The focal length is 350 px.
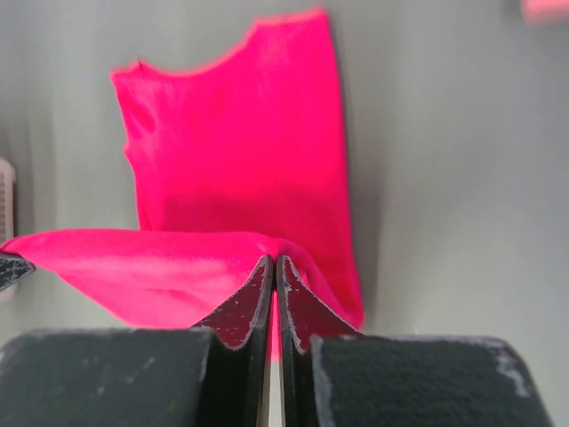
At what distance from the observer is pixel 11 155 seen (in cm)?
46.4

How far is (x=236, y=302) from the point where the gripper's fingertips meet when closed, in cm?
5.5

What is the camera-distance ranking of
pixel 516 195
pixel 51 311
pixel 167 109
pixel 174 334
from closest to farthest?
pixel 174 334 < pixel 516 195 < pixel 167 109 < pixel 51 311

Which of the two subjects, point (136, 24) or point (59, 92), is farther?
point (59, 92)

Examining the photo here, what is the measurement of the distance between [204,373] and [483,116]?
256 millimetres

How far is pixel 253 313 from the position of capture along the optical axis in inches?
3.42

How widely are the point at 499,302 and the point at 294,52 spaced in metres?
0.237

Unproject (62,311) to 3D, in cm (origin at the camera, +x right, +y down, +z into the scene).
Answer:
(-28.8, 12.4, 44.7)

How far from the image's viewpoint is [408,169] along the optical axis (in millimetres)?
253

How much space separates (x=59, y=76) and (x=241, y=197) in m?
0.293

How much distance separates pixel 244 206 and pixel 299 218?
0.054m

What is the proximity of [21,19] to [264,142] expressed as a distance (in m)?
0.387

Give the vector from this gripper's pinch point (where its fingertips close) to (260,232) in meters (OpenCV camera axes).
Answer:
(-0.017, -0.006, 0.155)

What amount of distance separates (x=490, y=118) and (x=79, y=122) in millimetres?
415

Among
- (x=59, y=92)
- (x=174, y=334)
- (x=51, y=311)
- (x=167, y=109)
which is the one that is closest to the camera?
(x=174, y=334)

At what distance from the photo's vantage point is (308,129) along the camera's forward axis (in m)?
0.272

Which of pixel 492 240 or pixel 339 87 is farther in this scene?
pixel 339 87

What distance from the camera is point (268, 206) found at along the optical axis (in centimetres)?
29.8

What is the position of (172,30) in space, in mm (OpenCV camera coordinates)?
(-107, -179, 333)

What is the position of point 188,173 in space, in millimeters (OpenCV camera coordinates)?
(-90, -40, 327)

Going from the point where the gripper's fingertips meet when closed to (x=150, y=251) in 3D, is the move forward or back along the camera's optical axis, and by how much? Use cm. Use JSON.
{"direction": "forward", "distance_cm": 5.0}

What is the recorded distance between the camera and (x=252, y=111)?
0.290 meters

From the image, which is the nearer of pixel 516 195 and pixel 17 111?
pixel 516 195

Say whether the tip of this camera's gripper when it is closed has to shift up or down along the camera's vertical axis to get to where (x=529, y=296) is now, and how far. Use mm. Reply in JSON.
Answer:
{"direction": "down", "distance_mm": 33}

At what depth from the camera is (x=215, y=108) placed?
1.005 ft

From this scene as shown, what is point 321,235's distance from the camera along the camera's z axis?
0.281 metres

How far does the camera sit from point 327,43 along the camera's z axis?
262 millimetres
